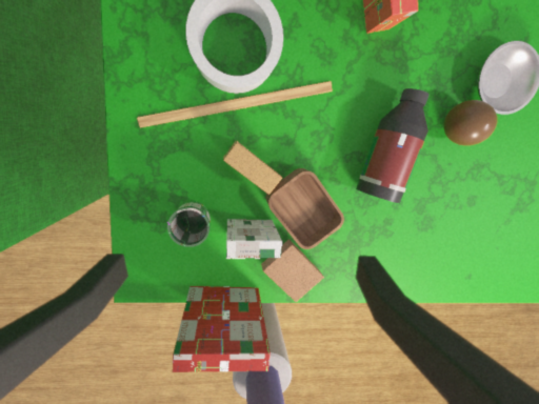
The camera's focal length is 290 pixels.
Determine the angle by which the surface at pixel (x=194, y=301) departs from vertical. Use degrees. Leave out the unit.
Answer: 0
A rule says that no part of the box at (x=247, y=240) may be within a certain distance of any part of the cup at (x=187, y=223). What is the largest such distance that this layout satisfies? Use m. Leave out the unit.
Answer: 0.020
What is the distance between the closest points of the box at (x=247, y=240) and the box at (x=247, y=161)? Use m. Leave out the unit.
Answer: 0.046
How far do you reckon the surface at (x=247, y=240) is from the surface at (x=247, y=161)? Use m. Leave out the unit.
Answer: 0.089
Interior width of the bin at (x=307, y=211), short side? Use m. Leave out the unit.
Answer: 0.064
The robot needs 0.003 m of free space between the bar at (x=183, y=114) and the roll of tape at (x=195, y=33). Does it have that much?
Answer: yes
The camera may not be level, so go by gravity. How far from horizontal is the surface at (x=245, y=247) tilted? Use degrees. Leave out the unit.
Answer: 0
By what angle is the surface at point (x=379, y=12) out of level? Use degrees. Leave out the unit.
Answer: 90
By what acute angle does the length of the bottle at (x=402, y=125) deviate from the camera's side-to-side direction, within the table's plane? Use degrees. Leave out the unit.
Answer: 74
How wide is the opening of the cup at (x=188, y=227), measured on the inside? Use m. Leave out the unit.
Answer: 0.041
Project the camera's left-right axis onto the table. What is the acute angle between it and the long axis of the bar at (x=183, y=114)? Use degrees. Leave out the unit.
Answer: 11
